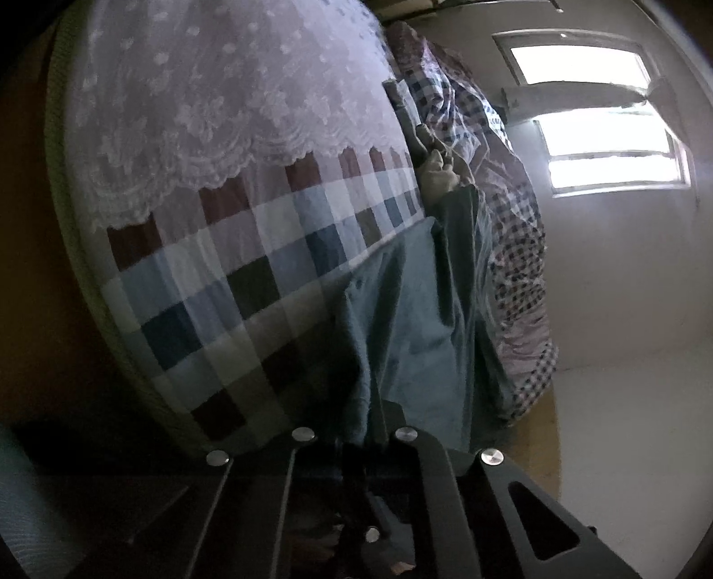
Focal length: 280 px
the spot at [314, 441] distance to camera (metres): 0.078
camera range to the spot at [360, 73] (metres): 0.220
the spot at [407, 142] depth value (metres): 0.347
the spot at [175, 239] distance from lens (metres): 0.105
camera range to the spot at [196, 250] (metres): 0.112
